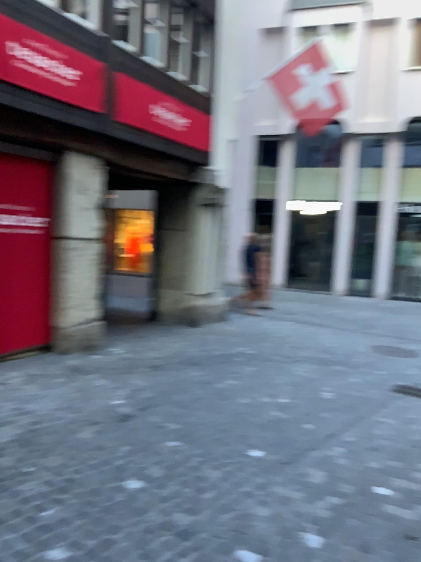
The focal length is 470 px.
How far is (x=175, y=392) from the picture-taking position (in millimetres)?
4363

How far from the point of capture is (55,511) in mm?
2311

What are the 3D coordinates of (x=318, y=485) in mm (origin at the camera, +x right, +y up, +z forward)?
(653, -1268, 2840)

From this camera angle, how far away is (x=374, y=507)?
263 cm

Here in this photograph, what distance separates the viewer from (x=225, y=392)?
4.52 metres

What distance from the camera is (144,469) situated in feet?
9.23

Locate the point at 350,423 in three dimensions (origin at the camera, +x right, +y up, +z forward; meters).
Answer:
(1.20, -1.26, 4.00)

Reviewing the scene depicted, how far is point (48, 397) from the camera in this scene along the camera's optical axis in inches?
154

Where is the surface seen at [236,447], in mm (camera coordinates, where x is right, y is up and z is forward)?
(189, -1205, 3281)

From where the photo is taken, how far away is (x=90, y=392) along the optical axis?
411 centimetres

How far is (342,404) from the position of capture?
451 centimetres

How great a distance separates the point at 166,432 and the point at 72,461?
2.53ft

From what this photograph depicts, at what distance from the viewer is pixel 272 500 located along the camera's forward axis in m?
2.61

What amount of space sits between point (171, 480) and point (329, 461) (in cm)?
114
